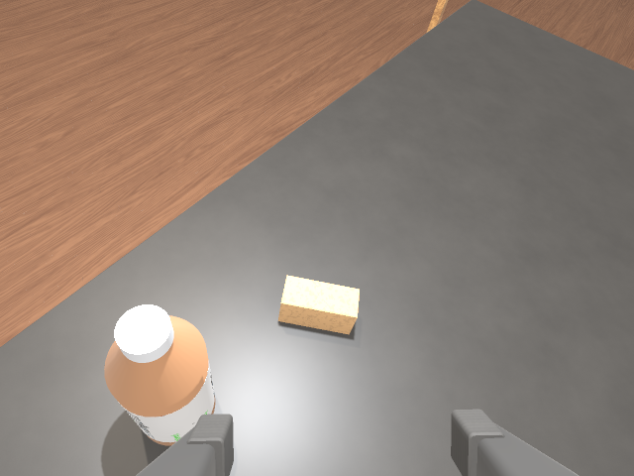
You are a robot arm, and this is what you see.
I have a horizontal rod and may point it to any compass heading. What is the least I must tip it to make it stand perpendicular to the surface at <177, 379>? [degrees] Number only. 30
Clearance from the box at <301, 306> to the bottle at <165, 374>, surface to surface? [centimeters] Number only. 8.6
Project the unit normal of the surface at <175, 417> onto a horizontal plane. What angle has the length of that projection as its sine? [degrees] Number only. 90
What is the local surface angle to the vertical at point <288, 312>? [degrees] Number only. 0
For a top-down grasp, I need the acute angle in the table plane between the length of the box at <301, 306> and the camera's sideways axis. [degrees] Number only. 8
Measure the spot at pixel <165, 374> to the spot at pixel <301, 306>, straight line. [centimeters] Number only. 16.2
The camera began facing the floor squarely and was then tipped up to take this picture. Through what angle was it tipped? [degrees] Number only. 37
